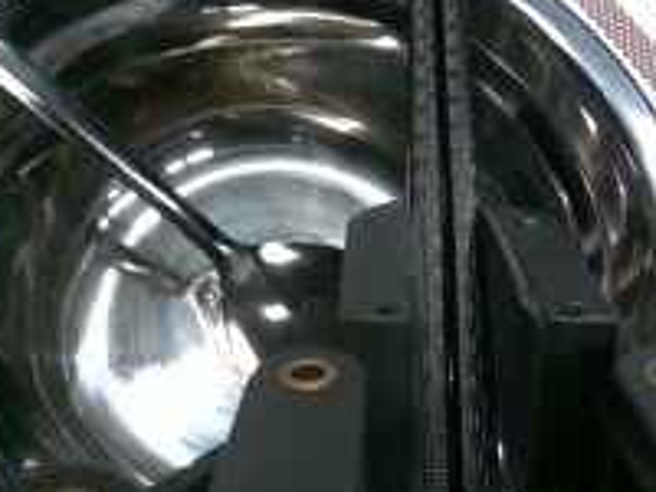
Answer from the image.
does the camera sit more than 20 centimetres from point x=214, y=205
No.

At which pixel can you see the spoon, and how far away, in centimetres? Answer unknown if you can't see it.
x=44, y=96, 12 centimetres

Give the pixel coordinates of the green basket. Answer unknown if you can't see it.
unknown

